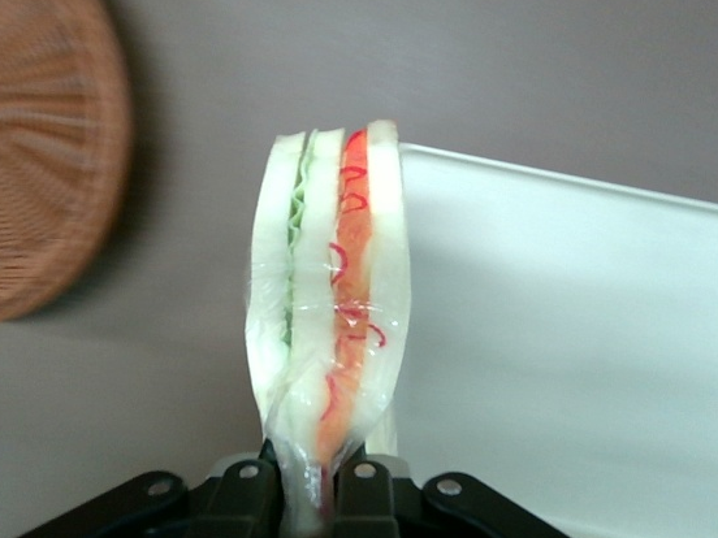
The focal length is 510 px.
Identify whichever of the basket located at (18, 148) and the sandwich located at (329, 303) lies farther from the camera. Tell me briefly.
I think the basket.
What's the distance to the tray located at (565, 355) from the camera position? Give it in inches. Tell me briefly.
About 14.1 inches from the camera.
Find the depth of the spot at pixel (492, 442). Give it in inches. Tell me briefly.
I'd say 14.9 inches.
depth from camera for the spot at pixel (210, 432)
Give it in inches. Tell me briefly.
Approximately 15.9 inches.
Pick the farther one: the spot at pixel (306, 113) or the spot at pixel (168, 421). Tell me briefly.
The spot at pixel (168, 421) is the more distant one.
Answer this for the image: the spot at pixel (536, 452) closer to the camera than the spot at pixel (661, 159)? Return a boolean.
False
